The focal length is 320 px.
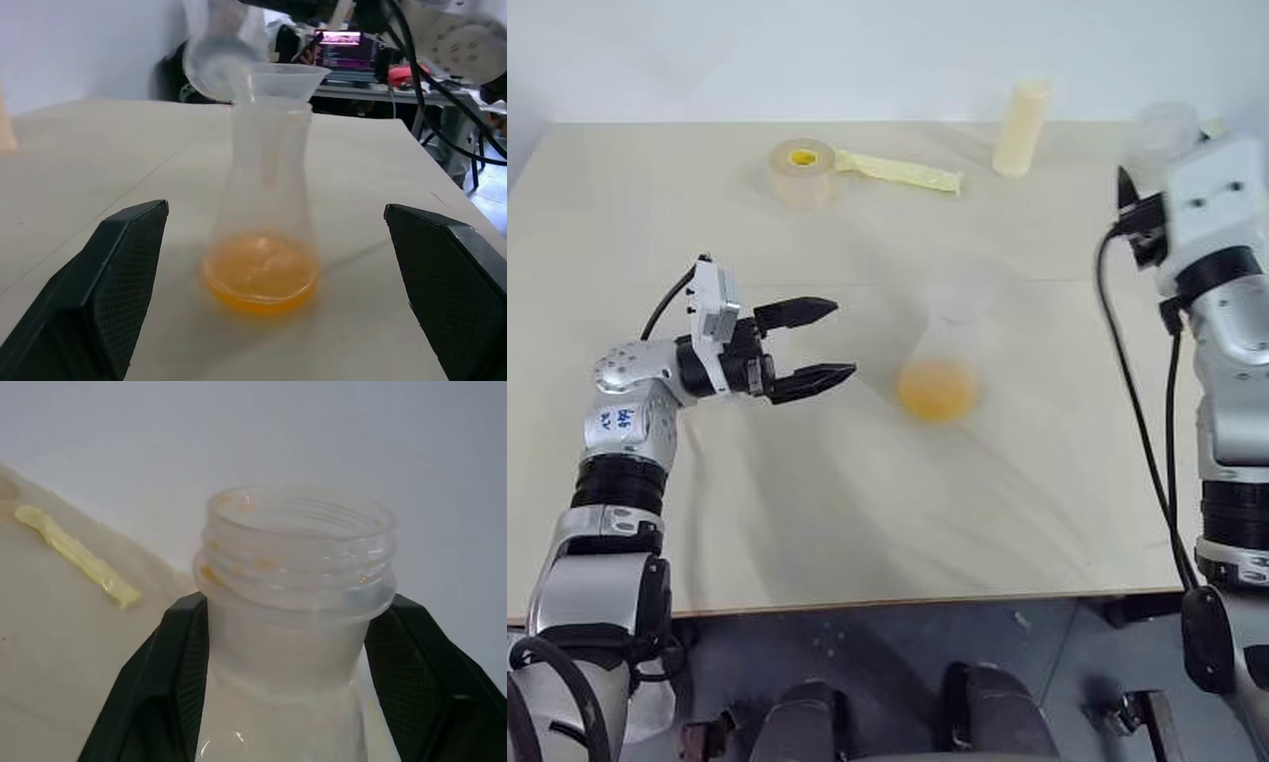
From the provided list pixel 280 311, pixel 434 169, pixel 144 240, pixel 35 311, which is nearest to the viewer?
pixel 35 311

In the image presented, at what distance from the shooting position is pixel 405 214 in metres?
0.091

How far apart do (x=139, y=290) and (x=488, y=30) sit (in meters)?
0.309

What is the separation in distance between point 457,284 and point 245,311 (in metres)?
0.174

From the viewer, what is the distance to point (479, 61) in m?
0.266

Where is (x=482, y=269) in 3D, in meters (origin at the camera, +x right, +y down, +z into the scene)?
(0.044, 0.015, 0.061)

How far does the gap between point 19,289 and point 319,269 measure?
228mm

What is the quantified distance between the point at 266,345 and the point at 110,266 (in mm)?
162

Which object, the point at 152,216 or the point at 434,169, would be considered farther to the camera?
the point at 434,169

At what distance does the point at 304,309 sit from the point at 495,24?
0.260 m

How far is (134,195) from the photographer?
37.2 cm

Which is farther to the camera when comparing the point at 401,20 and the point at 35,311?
the point at 401,20

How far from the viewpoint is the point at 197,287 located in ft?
0.781

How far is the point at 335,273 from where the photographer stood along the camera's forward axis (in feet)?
0.865

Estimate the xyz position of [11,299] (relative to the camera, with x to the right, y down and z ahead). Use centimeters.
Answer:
(-17.0, 7.7, 22.4)

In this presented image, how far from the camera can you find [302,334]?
209 mm

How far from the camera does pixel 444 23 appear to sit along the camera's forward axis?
0.836 feet

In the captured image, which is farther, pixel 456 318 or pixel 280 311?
pixel 280 311

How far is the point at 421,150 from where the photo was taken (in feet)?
1.915

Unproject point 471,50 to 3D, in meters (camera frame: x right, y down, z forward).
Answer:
(0.179, -0.114, 0.262)

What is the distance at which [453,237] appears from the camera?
7.0 centimetres

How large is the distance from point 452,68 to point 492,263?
0.925ft

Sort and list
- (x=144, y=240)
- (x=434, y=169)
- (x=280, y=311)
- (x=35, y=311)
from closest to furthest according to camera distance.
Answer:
(x=35, y=311) → (x=144, y=240) → (x=280, y=311) → (x=434, y=169)
